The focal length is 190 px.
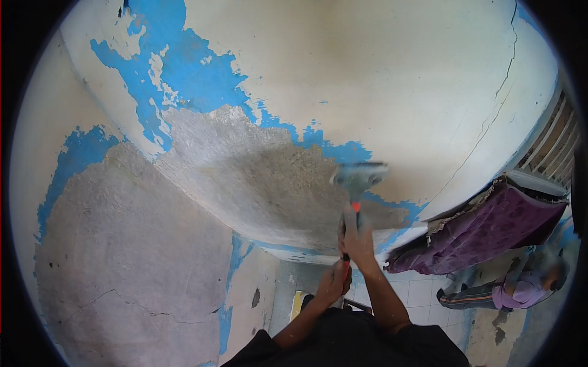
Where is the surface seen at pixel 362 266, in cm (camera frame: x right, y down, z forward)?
(12.2, 14.4, 32.2)

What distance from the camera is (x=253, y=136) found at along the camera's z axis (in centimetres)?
29.4

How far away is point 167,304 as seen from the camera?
45.9cm

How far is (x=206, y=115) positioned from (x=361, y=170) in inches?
10.68

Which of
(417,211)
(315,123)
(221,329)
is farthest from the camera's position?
(221,329)

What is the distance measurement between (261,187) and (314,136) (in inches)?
9.01

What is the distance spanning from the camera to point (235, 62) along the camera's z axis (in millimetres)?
174

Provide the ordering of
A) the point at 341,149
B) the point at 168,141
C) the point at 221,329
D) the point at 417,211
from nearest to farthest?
the point at 341,149, the point at 168,141, the point at 417,211, the point at 221,329

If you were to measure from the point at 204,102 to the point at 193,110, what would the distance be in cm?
3.2

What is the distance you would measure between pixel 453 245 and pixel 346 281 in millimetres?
506

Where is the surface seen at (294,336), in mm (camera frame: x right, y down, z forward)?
(-11, 361, 362)

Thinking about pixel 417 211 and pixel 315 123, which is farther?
pixel 417 211

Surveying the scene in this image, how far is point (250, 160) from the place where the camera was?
1.171 feet

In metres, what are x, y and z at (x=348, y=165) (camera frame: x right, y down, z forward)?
(0.086, -0.042, 0.314)

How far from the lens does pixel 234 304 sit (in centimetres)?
95.8

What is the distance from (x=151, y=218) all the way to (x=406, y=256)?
3.168ft

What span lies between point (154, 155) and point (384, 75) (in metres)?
0.541

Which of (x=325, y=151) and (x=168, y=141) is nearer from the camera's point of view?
(x=325, y=151)

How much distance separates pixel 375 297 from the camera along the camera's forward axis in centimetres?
34.0

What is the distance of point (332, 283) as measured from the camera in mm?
375

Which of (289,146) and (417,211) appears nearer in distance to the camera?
(289,146)

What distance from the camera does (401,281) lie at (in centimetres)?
161.5

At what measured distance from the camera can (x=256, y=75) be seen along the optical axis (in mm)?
190
